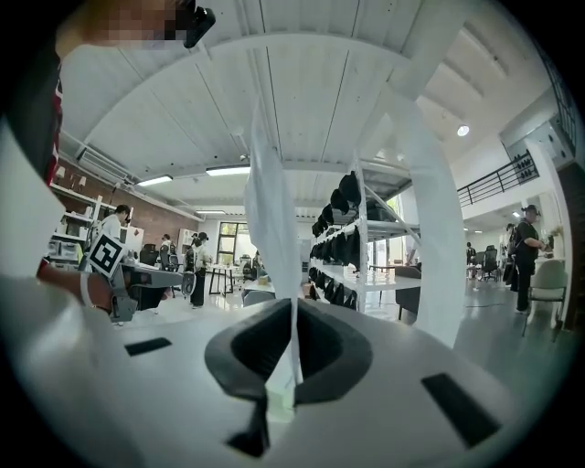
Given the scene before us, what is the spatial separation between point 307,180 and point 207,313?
343.1 cm

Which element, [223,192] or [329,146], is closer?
[329,146]

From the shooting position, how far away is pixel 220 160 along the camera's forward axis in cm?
231.2

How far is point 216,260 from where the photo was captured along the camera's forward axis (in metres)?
4.309

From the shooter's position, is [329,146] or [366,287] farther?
[329,146]

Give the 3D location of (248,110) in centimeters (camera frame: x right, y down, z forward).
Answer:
(-53.9, -150.0, 133.9)

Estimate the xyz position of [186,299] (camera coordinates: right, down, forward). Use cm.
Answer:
(-230.5, 150.1, 242.1)

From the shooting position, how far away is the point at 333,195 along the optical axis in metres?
1.169

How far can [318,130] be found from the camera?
164.9 cm

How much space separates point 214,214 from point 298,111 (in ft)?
14.320

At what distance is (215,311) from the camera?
2.226 metres

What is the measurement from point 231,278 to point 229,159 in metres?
2.869

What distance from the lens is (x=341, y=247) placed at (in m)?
1.027

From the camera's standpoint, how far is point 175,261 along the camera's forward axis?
9.082ft

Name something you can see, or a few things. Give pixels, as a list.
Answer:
- sheet (267, 206)

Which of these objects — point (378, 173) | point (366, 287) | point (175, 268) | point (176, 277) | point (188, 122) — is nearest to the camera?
point (176, 277)

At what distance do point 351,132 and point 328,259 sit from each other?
1.756 m

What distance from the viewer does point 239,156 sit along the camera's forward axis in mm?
2236
